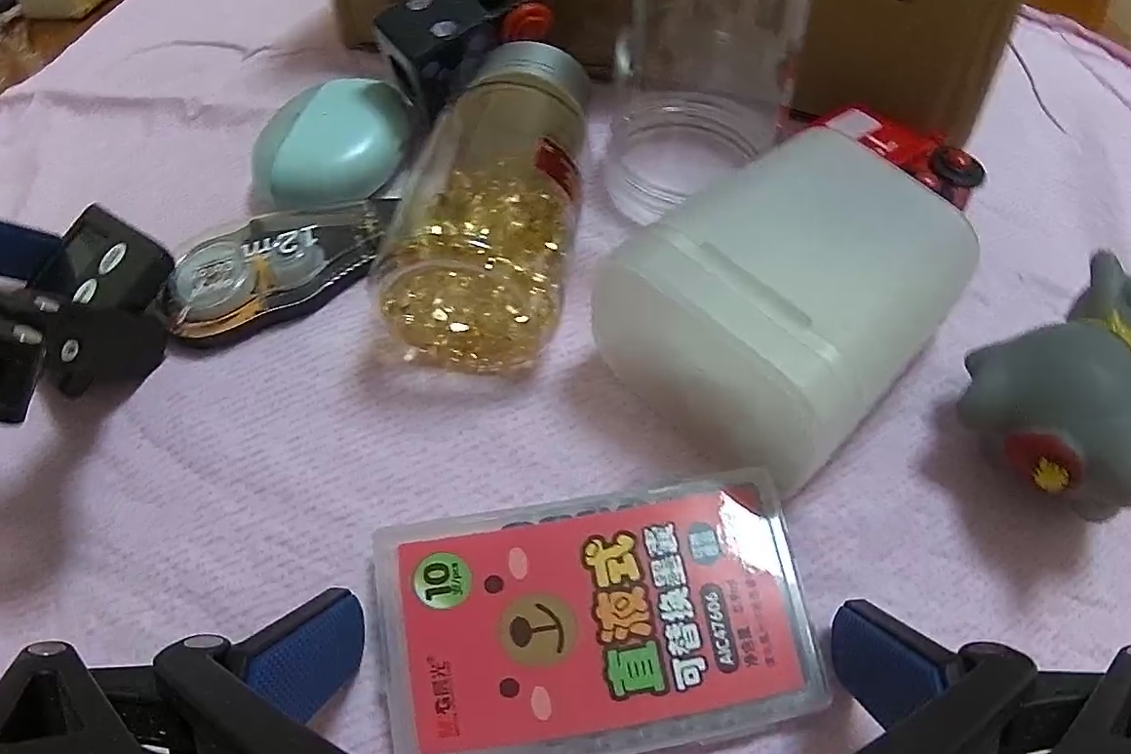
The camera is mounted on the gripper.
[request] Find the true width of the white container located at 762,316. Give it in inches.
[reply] The estimated width of the white container located at 762,316 is 2.4 in.
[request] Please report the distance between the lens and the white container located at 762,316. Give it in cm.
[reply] The depth of the white container located at 762,316 is 14.0 cm.
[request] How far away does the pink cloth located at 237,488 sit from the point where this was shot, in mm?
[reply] In this image, the depth of the pink cloth located at 237,488 is roughly 163 mm.
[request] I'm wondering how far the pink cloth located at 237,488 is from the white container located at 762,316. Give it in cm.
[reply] distance from the white container located at 762,316 to the pink cloth located at 237,488 is roughly 12.9 cm
